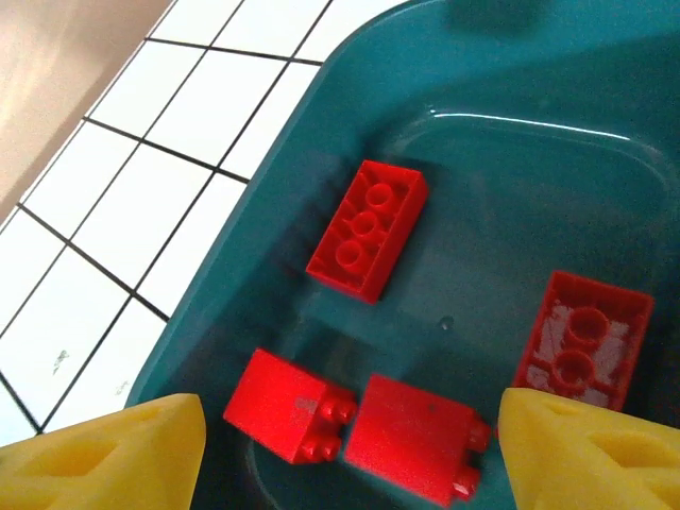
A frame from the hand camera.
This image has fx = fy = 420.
| camera-nearest of point 230,179 and point 123,439 | Point 123,439. |
| camera-nearest of point 114,457 and point 482,136 | Point 114,457. |
| camera-nearest of point 663,121 and point 64,227 | Point 663,121. |
| Euclidean point 230,179–point 114,457 | 23.7 cm. |
| real distance point 256,273 to point 663,121 | 17.6 cm. |
| point 256,273 distance to camera | 18.7 cm. |
